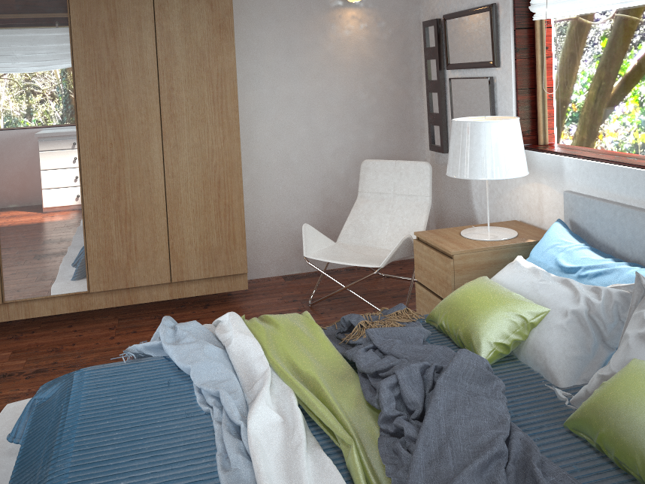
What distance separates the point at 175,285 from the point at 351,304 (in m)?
1.03

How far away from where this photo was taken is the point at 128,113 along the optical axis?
3.55 m

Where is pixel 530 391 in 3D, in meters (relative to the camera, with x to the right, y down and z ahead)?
(0.67, 0.47, 2.26)

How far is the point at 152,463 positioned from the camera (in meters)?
1.97

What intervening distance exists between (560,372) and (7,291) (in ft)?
9.20

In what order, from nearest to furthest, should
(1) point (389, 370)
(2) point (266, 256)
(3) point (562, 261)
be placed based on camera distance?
(1) point (389, 370)
(3) point (562, 261)
(2) point (266, 256)

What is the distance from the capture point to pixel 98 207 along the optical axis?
11.9 ft

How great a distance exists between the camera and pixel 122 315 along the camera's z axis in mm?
4028

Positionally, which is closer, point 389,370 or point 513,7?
point 389,370

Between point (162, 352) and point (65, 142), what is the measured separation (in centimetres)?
147

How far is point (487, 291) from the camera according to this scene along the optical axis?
261 cm

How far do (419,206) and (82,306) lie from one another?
2017 mm

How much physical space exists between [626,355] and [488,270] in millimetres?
1164

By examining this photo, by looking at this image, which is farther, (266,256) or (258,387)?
(266,256)

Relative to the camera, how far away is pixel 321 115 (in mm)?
4452

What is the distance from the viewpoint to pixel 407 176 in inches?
161

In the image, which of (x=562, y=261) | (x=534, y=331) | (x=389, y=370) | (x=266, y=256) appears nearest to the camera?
(x=389, y=370)

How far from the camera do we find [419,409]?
188 cm

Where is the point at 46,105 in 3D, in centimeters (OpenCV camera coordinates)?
(-148, -72, 344)

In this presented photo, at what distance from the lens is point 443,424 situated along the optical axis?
1.81 m

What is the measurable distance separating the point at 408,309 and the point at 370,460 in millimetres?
1026

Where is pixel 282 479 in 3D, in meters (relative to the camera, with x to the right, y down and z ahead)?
(-0.10, 0.59, 1.80)

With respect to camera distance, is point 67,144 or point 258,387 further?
point 67,144
